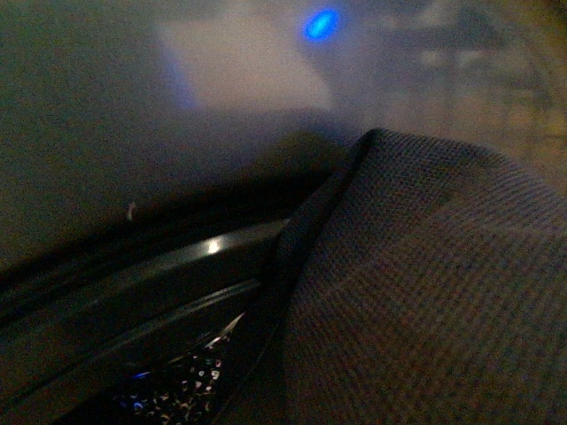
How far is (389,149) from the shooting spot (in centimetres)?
8.1

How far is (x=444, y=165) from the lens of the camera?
75 millimetres

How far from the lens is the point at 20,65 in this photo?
0.056 metres

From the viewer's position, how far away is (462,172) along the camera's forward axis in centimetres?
7.2

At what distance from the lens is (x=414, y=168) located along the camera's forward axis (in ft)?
0.249

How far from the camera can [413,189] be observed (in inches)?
2.88

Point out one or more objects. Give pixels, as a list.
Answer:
- dark door seal (159, 284)

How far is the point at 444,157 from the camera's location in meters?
0.076
